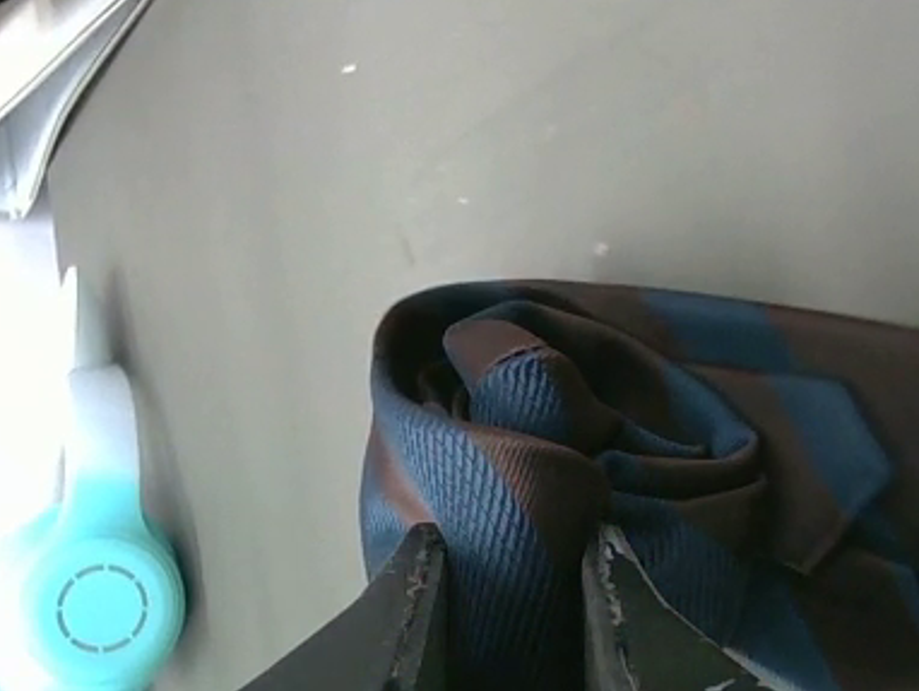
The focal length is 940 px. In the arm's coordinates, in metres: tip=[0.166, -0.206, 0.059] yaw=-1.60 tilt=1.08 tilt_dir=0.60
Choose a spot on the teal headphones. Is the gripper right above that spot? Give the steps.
Teal headphones: pixel (80, 624)
Where the gripper would land: (722, 511)
Gap right in the image ~ -0.263 m
Gap up in the image ~ -0.071 m
Image right, in the arm's axes = (cos(yaw), sin(yaw)) = (cos(-1.60), sin(-1.60)) = (-0.029, -1.000)
Image up, in the arm's axes = (-sin(yaw), cos(yaw)) = (1.000, -0.029)
Move = gap right * image right + gap up * image up = -0.263 * (-0.029, -1.000) + (-0.071) * (1.000, -0.029) = (-0.063, 0.265) m
New position = tip + move = (0.166, -0.206) + (-0.063, 0.265) = (0.103, 0.059) m
Length of the move = sqrt((-0.063)**2 + 0.265**2) = 0.272 m
Lined up (within 0.02 m)? 0.272 >= 0.02, so no
